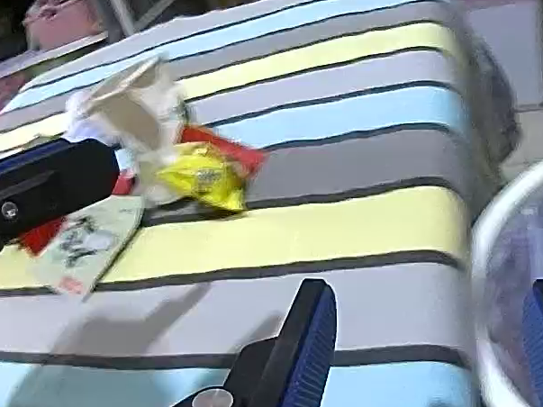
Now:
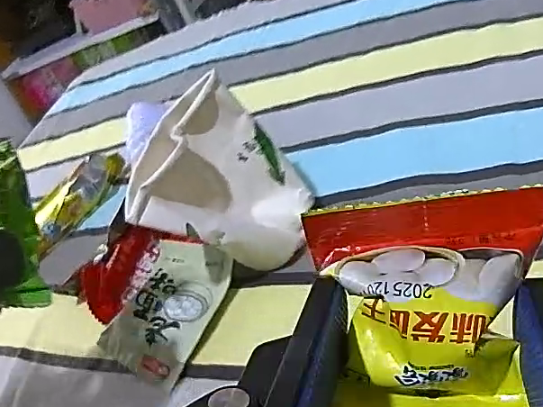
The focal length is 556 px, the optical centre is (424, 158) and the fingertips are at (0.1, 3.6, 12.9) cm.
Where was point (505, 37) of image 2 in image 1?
[379, 40]
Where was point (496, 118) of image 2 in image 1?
[356, 99]
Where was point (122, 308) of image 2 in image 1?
[51, 244]
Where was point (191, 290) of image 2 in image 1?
[107, 229]
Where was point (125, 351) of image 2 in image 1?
[51, 277]
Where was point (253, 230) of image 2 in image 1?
[159, 183]
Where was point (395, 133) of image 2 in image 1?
[277, 113]
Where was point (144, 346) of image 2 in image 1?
[65, 270]
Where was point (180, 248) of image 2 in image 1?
[103, 200]
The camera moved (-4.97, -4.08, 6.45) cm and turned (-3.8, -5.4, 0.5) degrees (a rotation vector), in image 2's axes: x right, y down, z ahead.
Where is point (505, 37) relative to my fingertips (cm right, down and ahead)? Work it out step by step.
In image 1: (379, 40)
Lens distortion: small
With the camera's turn undone = (379, 40) rotated by (3.8, 5.4, -0.5) degrees = (430, 1)
Disparity in x = 430 − 505 = -75 px
Pixels from centre = 430 − 424 = 6 px
Depth = (focal length × move right − pixels from centre × move ahead) / disparity = (556 × (-4.97) − 6 × 6.45) / (-75) = (-2763.32 − 38.7) / (-75) = -2802.02 / (-75) = 37.4 cm
Right of the camera ≈ 5.6 cm
Down from the camera ≈ -8.3 cm
From the fingertips = (right, down, depth) − fingertips = (5.6, -8.3, 37.4) − (0.1, 3.6, 12.9) = (5.5, -11.9, 24.5) cm
Between the fingers? no
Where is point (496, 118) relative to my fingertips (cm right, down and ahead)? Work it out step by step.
In image 1: (356, 99)
Lens distortion: small
With the camera's turn undone = (356, 99) rotated by (3.8, 5.4, -0.5) degrees = (408, 62)
Disparity in x = 408 − 496 = -88 px
Pixels from centre = 408 − 424 = -16 px
Depth = (focal length × move right − pixels from centre × move ahead) / disparity = (556 × (-4.97) − (-16) × 6.45) / (-88) = (-2763.32 − (-103.2)) / (-88) = -2660.12 / (-88) = 30.2 cm
Right of the camera = (x − centre x) × depth / focal length = (496 − 424) × 30.2 / 556 = 3.9 cm
Down from the camera = (y − centre y) × depth / focal length = (118 − 158) × 30.2 / 556 = -2.2 cm
From the fingertips = (right, down, depth) − fingertips = (3.9, -2.2, 30.2) − (0.1, 3.6, 12.9) = (3.8, -5.8, 17.3) cm
Between the fingers? no
